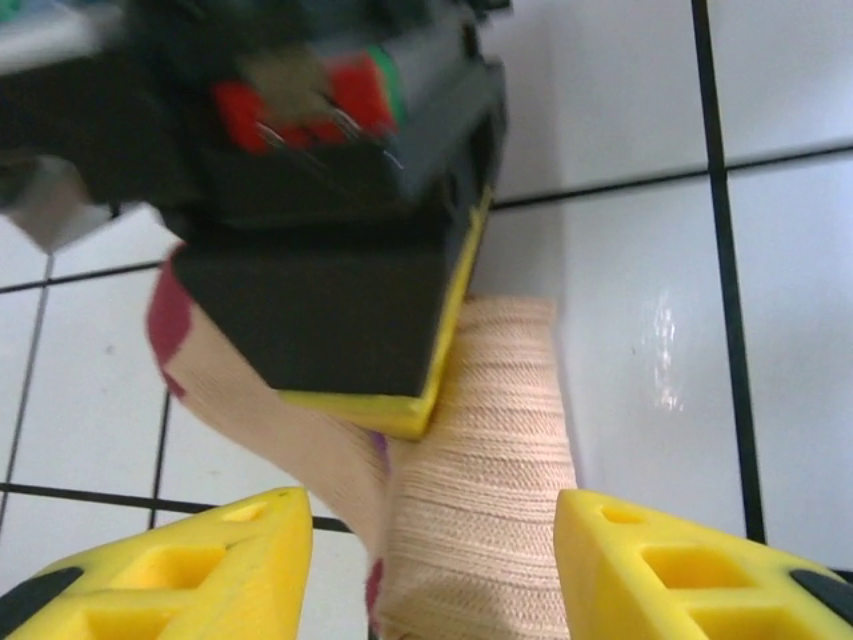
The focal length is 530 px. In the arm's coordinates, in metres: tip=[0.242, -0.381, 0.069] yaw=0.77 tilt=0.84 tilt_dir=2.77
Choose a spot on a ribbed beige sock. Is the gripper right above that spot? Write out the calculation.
Ribbed beige sock: pixel (487, 467)
Going straight down, the gripper lands at: (475, 508)
Gap right in the picture ≈ 0.002 m
Gap up in the picture ≈ 0.008 m
Picture right, in the arm's axes = (cos(yaw), sin(yaw)) = (cos(0.77), sin(0.77)) = (0.718, 0.696)
Picture up, in the arm's axes = (-sin(yaw), cos(yaw)) = (-0.696, 0.718)
Move = gap right × picture right + gap up × picture up = 0.002 × (0.718, 0.696) + 0.008 × (-0.696, 0.718) = (-0.004, 0.007) m
Goal = tip + move = (0.242, -0.381) + (-0.004, 0.007) = (0.238, -0.374) m
Distance to move = √((-0.004)² + 0.007²) = 0.008 m
Lined up (within 0.02 m)? 0.008 < 0.02, so yes
